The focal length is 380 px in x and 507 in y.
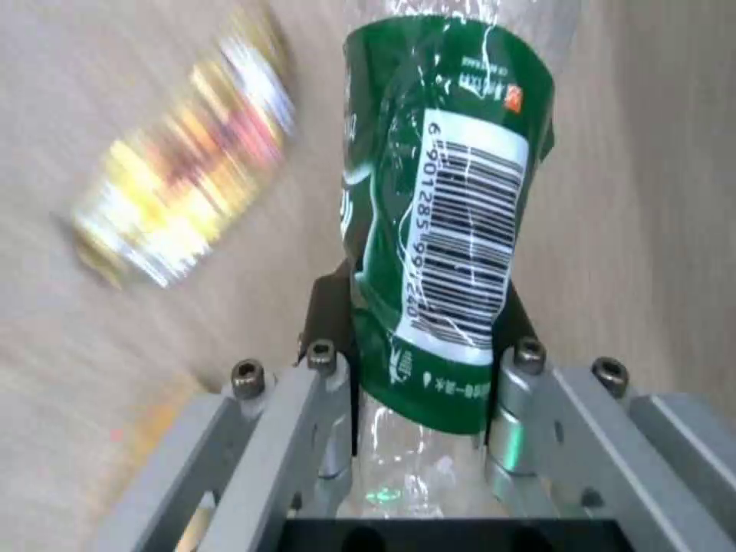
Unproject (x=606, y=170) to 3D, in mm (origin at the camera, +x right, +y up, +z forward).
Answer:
(158, 54, 246)

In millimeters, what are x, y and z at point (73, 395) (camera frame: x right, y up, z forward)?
(-222, -66, 279)

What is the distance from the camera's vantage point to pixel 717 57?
24.4 cm

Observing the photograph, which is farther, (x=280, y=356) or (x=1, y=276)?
(x=1, y=276)

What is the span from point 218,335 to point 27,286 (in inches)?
6.53

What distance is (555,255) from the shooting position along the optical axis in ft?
0.804

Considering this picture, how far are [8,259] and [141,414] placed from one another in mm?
154

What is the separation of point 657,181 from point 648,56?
0.215 ft

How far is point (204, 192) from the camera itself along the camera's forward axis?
27.4cm

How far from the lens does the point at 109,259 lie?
285mm

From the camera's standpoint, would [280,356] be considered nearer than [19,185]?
Yes

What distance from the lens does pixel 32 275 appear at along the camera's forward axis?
0.294m

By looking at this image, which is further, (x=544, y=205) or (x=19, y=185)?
(x=19, y=185)

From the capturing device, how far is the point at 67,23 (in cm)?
31.4

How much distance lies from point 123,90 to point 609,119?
36.5cm

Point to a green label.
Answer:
(441, 222)

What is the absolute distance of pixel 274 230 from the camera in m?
0.271

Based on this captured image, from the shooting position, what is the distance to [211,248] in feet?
0.905
